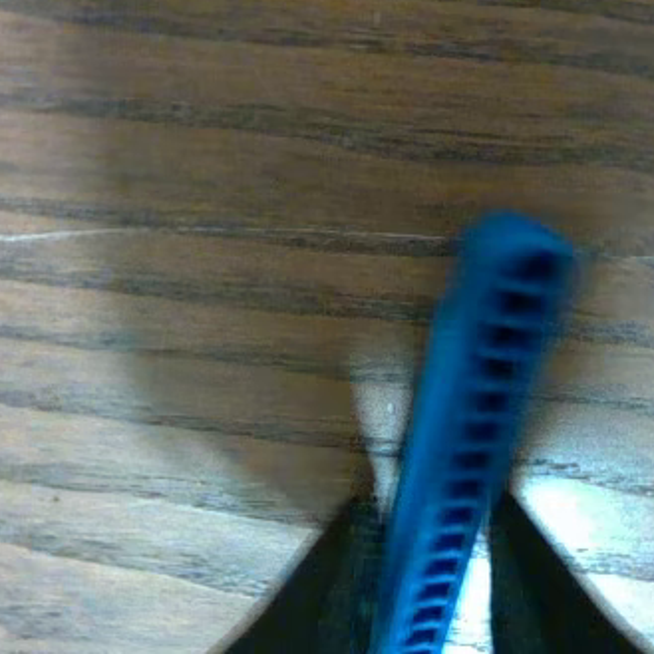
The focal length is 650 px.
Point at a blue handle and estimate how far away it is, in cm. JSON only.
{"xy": [507, 293], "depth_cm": 8.0}
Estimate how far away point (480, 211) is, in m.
0.079
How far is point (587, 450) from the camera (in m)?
0.092
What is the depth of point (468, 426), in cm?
8.5
